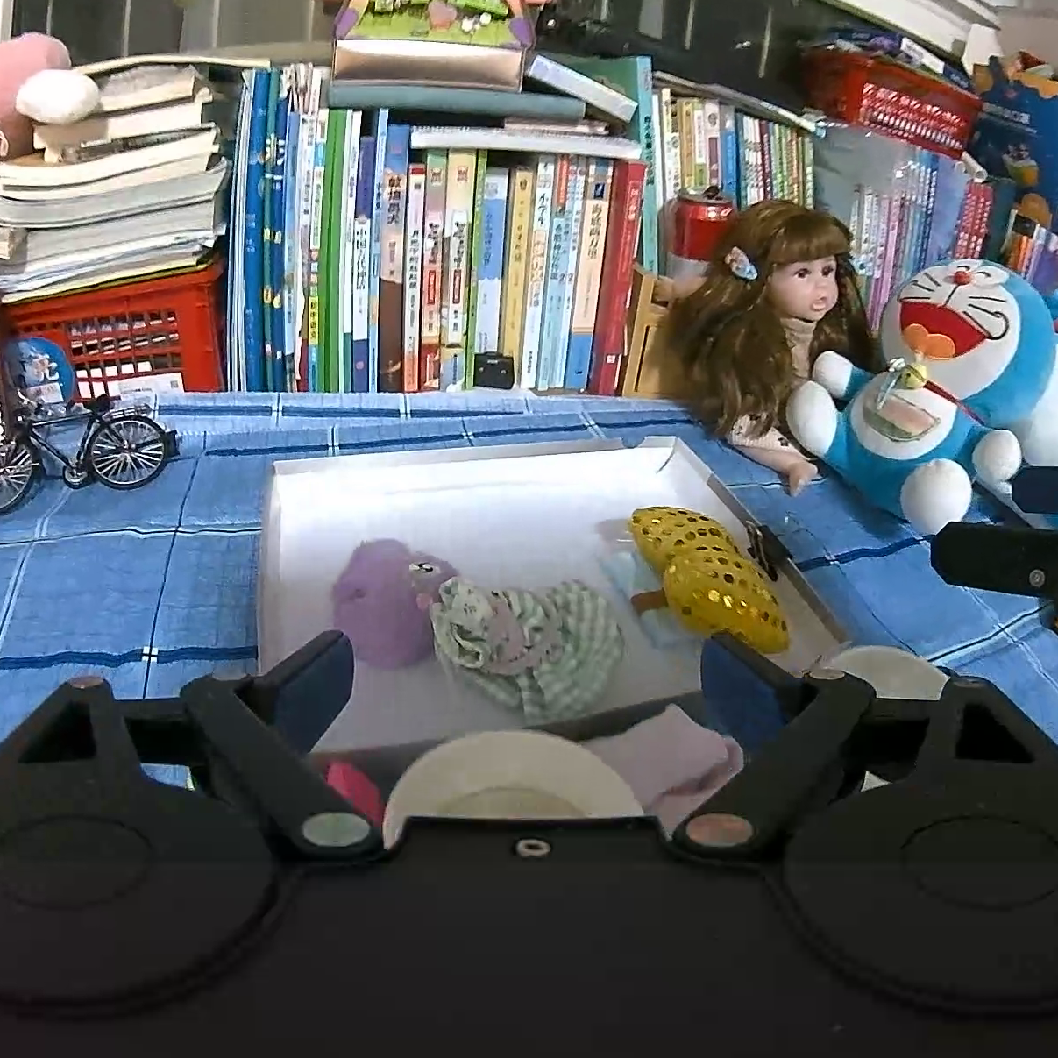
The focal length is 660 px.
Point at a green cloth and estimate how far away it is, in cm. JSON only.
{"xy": [543, 651], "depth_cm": 29.4}
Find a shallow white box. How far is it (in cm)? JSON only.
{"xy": [518, 513], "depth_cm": 43.8}
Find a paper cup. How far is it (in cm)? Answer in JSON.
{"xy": [523, 774], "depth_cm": 19.0}
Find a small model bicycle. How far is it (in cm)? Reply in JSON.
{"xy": [124, 450], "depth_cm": 43.1}
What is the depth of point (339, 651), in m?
0.128
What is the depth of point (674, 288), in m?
0.581
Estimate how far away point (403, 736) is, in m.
0.280
